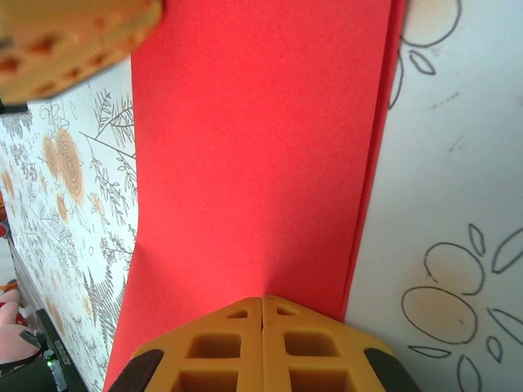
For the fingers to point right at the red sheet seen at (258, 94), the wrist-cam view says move up.
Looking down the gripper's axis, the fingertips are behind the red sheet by one centimetre.
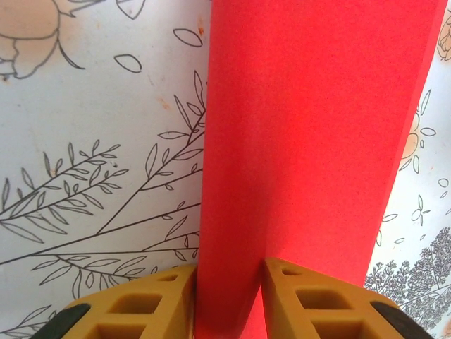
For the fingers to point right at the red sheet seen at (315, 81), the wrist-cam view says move up.
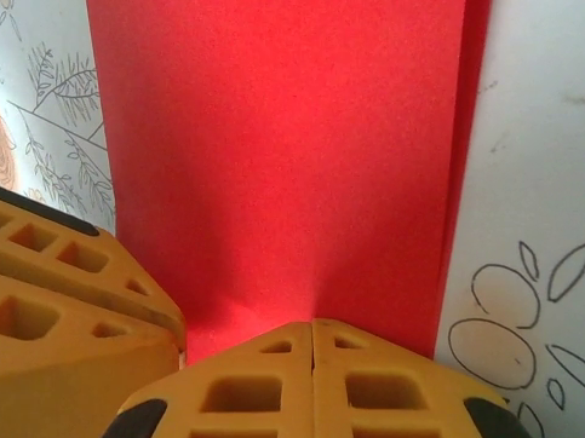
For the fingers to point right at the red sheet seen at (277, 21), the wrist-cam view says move up.
